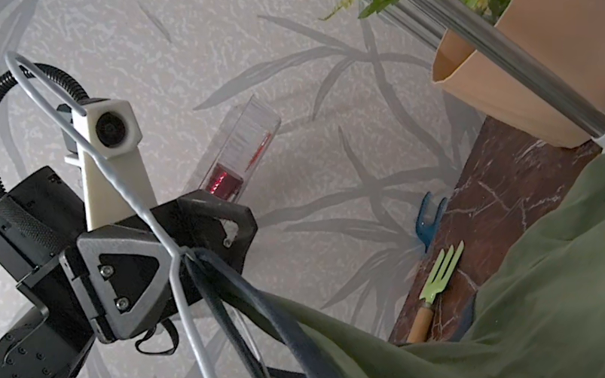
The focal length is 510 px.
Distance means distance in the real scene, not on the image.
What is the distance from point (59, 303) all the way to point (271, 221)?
1.591 ft

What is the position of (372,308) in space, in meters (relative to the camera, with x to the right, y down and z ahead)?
(0.129, 0.204, 0.893)

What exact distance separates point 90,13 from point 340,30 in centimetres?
40.3

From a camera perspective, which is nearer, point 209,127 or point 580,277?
point 580,277

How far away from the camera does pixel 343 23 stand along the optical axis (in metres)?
0.94

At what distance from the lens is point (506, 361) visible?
28.2 centimetres

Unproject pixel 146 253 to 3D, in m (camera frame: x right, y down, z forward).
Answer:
(-0.085, 0.035, 0.293)

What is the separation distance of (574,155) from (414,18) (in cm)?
44.6

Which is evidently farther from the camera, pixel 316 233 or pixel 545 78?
pixel 316 233

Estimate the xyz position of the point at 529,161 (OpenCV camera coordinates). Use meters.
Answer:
(0.316, -0.034, 0.681)

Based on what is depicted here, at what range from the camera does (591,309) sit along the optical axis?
0.27 m

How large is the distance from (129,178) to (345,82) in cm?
62.7

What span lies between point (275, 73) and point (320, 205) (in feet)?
0.73

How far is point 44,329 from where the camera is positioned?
399mm

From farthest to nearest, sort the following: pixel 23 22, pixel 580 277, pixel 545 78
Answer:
pixel 23 22
pixel 545 78
pixel 580 277

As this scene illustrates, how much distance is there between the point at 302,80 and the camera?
3.008 ft

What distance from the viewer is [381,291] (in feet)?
2.95

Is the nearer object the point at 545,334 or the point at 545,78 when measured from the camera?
the point at 545,334

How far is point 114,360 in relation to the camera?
0.80 metres

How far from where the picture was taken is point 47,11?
846mm

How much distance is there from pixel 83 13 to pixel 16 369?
598mm

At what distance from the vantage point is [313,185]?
0.90 meters

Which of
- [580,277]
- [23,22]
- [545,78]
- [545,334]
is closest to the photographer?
[545,334]
